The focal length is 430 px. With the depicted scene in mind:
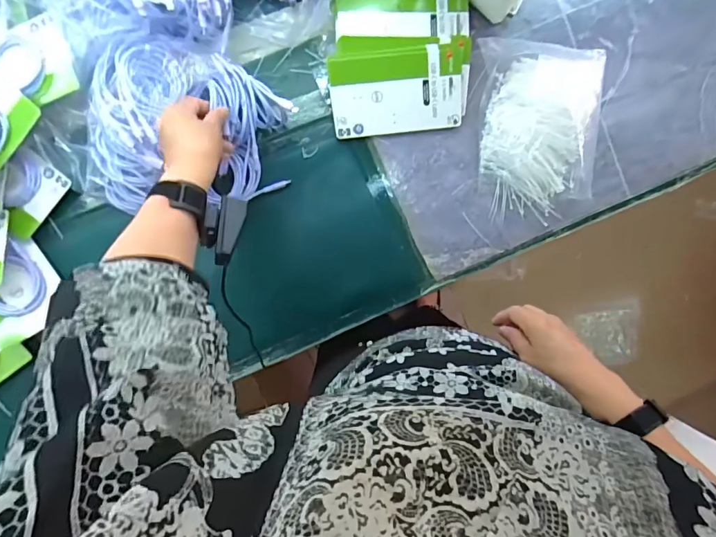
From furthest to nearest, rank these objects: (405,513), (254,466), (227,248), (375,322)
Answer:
(375,322) → (227,248) → (254,466) → (405,513)

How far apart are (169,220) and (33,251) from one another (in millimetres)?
342

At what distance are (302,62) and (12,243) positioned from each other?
0.459m

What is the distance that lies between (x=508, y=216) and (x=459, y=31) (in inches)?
10.73

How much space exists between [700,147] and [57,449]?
0.852m

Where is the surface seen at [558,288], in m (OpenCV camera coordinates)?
(1.002, 0.101, 2.085)

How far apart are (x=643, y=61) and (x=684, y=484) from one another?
66.5 centimetres

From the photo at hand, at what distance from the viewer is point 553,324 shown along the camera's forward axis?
478 millimetres

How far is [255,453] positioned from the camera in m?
0.242

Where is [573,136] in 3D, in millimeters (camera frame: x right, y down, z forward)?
(313, -190, 605)

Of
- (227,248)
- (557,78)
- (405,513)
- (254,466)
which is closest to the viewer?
(405,513)

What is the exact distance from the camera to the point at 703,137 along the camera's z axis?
641 millimetres

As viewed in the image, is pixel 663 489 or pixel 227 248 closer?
pixel 663 489

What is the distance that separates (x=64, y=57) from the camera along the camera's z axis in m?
0.571

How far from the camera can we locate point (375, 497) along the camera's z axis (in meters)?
0.201

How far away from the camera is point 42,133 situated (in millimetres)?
588

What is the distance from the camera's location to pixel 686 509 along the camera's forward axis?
0.195m

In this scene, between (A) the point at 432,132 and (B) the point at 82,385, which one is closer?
(B) the point at 82,385

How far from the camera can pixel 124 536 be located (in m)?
0.172

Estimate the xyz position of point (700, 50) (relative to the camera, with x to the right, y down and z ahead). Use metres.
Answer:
(0.543, -0.344, 0.647)

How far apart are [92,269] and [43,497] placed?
0.550ft

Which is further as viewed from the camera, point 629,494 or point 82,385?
point 82,385

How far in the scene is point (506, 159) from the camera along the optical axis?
2.014 feet
